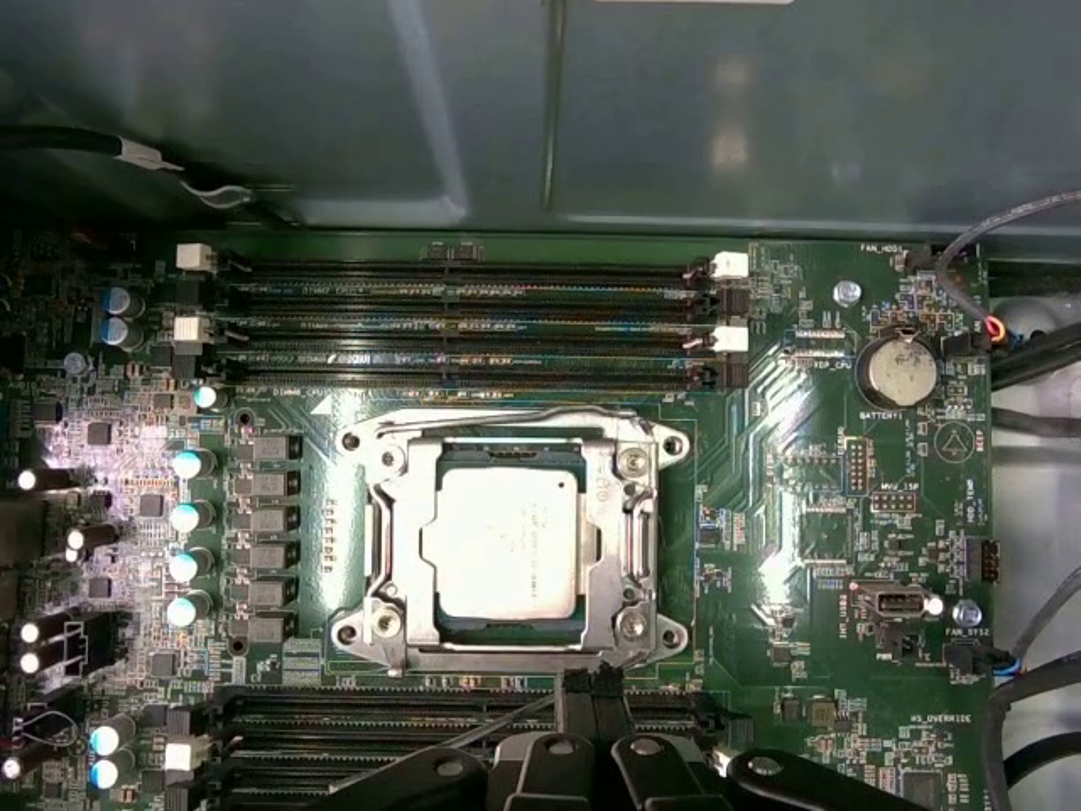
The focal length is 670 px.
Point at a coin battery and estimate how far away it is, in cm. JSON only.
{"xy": [896, 367], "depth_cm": 19.2}
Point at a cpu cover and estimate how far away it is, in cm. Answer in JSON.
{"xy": [639, 506], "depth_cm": 19.0}
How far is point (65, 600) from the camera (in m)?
0.19
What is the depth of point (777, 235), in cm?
19.9
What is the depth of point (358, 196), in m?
0.19
